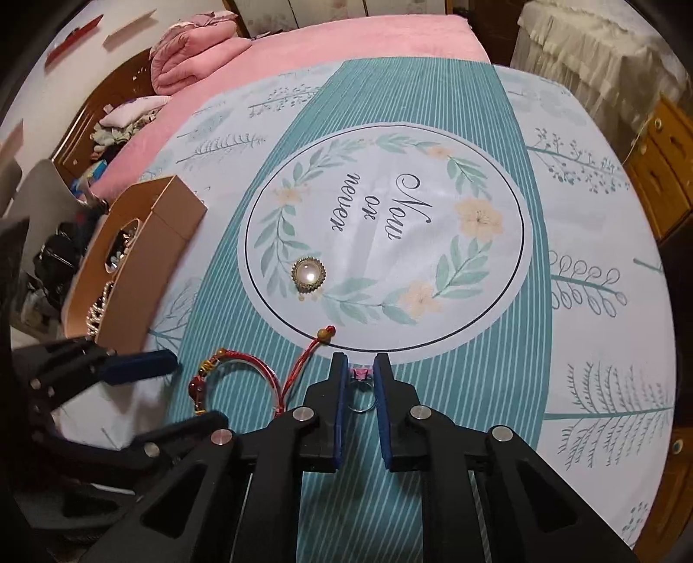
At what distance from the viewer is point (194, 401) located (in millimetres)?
133

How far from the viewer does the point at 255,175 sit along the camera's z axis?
0.682 ft

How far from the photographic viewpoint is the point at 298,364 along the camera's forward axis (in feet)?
0.446

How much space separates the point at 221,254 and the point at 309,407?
0.148 meters

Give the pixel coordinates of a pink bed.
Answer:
(303, 48)

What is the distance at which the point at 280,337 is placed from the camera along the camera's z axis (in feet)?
0.482

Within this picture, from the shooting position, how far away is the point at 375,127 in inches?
8.04

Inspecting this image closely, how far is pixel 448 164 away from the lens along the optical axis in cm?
17.3

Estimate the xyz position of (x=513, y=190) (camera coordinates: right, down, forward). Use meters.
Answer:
(0.112, -0.077, 0.156)

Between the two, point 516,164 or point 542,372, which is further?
point 516,164

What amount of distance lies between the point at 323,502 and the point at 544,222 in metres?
0.217

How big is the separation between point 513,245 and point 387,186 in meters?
0.093

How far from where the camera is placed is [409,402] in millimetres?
89

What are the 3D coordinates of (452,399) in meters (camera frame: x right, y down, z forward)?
(0.047, 0.050, 0.119)

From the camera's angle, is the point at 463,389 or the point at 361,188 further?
the point at 361,188

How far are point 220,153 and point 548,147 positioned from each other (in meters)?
0.344

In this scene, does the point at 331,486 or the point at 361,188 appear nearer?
the point at 331,486

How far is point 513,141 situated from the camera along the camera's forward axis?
0.174 meters

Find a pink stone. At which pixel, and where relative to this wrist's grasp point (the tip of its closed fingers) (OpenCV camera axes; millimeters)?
[362,386], offset (1, 8, 0)
